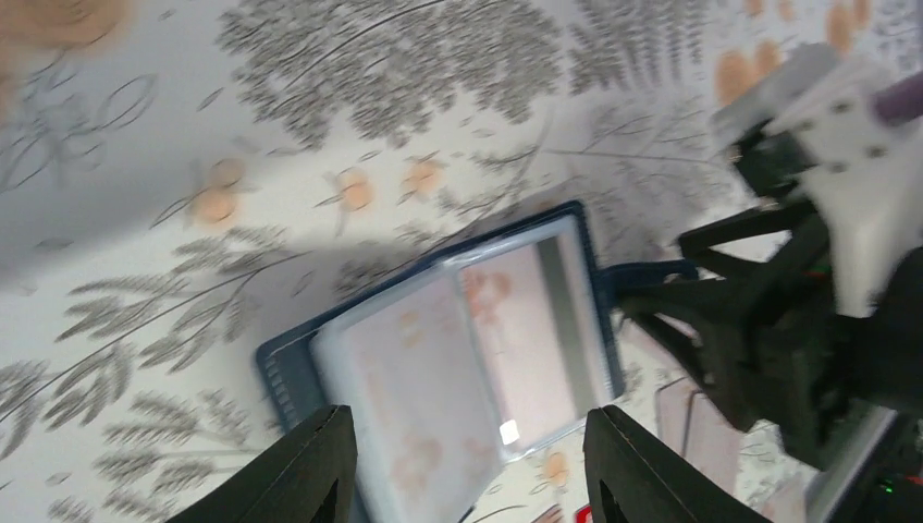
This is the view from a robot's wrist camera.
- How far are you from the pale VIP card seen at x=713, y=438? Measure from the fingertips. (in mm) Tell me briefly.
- Something like 268 millimetres.
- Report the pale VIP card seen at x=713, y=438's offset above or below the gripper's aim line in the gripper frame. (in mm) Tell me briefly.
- The gripper should go 157 millimetres down.
